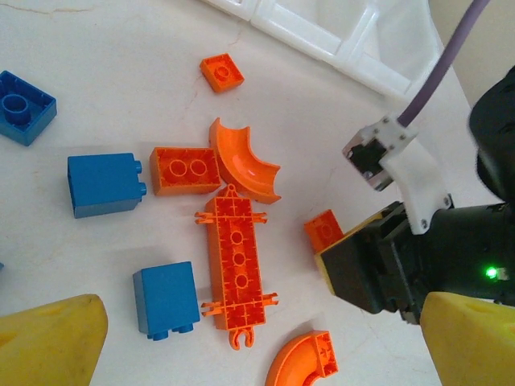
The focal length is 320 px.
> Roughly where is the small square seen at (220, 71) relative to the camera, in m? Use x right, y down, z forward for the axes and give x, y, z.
(-0.035, -0.116, 0.302)
